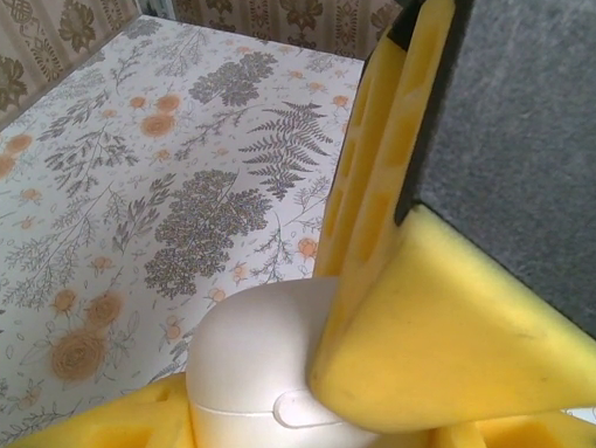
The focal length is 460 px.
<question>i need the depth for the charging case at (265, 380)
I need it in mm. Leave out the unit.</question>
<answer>68</answer>
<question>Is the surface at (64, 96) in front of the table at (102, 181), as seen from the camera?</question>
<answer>no</answer>
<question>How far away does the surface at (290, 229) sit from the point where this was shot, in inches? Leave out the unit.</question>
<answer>17.3</answer>
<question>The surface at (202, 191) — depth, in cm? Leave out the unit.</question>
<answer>47.5</answer>
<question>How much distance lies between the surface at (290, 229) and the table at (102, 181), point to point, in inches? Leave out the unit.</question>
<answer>8.4</answer>
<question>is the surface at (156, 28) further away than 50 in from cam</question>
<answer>no</answer>
